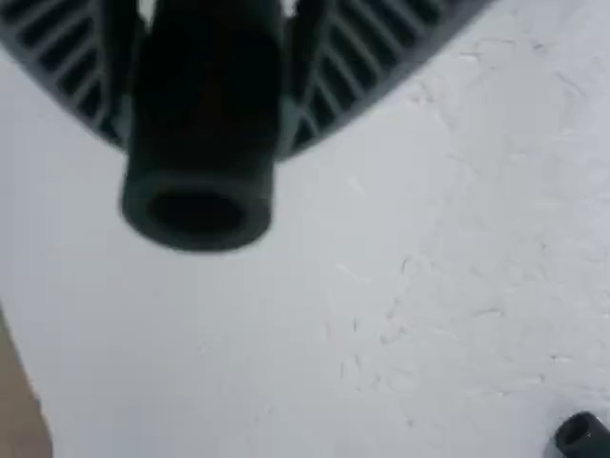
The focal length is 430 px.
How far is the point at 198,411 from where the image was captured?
287mm

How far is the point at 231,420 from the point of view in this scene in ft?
0.93

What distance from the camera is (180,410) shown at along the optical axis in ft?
0.94

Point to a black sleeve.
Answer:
(199, 143)
